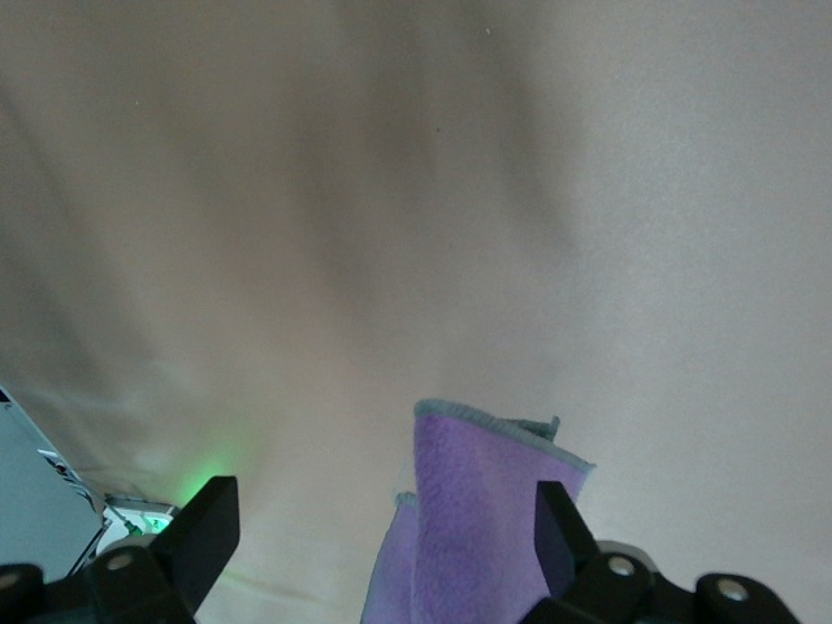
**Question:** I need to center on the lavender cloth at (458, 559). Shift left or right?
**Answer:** Right.

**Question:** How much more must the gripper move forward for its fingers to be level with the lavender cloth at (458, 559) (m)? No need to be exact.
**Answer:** Roughly 0.01 m.

